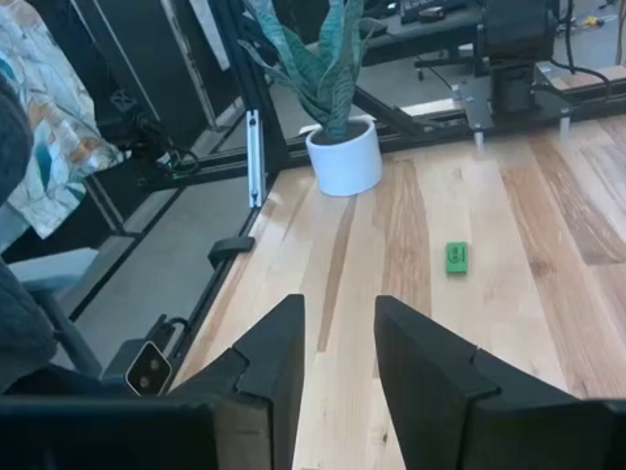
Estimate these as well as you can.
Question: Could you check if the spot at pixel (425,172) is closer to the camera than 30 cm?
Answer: Nope.

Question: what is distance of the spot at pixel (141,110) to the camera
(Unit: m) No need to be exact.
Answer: 0.70 m.

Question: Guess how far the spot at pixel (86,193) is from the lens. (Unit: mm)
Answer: 2345 mm.

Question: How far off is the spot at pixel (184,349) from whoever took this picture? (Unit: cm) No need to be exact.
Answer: 42 cm.

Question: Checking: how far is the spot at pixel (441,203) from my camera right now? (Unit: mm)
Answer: 509 mm.

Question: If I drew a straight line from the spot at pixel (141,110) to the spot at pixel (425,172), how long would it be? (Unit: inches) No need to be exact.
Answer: 19 in.

